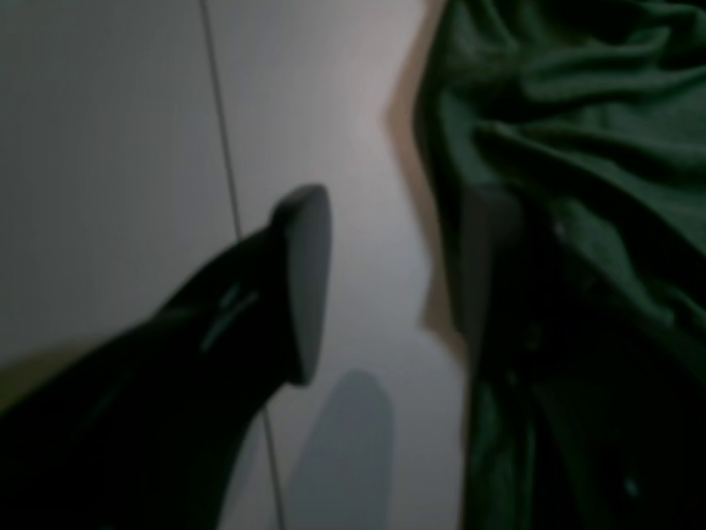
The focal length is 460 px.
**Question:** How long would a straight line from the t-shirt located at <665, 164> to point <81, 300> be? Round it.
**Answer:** 0.22 meters

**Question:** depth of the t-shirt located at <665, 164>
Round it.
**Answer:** 0.18 meters

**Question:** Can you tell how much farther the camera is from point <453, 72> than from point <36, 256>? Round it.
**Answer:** 0.04 meters

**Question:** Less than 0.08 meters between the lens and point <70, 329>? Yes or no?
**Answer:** no

